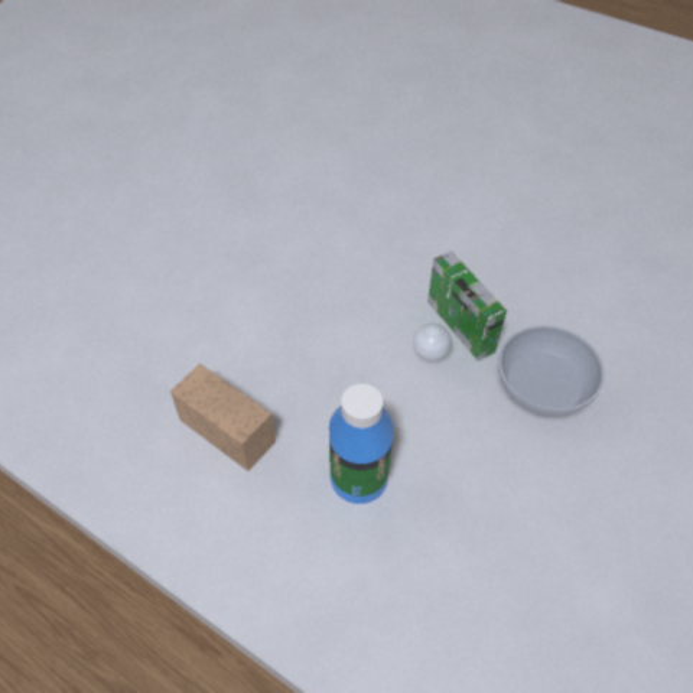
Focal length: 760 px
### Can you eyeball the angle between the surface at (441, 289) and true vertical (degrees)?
0

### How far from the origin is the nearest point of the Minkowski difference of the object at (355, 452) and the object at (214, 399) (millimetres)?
55

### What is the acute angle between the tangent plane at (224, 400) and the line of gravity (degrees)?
90

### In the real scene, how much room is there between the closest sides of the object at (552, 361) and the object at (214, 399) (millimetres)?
205

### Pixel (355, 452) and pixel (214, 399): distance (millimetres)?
142

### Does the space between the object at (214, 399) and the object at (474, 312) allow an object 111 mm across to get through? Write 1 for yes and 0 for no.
1

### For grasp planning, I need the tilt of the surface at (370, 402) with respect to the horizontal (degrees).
0

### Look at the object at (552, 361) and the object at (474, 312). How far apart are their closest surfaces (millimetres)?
9

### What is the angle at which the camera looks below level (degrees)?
54

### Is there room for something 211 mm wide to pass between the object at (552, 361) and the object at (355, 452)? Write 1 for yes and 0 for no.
0

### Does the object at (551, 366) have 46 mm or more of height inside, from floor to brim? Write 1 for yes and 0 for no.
0

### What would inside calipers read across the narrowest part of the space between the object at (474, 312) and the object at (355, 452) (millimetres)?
141

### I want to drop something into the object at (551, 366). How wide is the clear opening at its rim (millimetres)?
86

